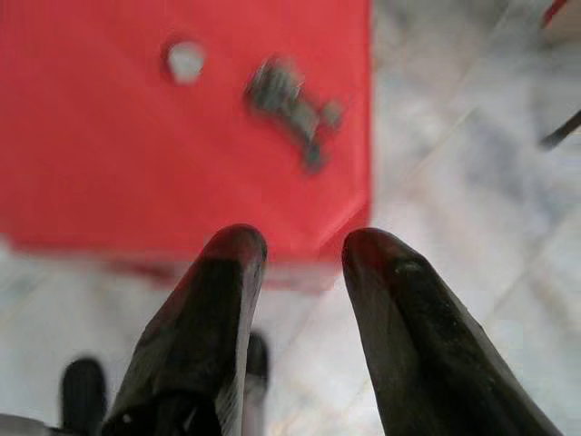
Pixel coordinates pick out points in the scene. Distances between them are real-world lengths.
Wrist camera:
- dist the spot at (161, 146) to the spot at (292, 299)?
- 0.459 metres.
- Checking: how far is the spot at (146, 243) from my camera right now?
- 0.237 metres.
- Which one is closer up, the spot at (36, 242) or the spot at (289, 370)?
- The spot at (36, 242).
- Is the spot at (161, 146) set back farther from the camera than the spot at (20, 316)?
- No.
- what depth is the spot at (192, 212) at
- 0.240 metres.
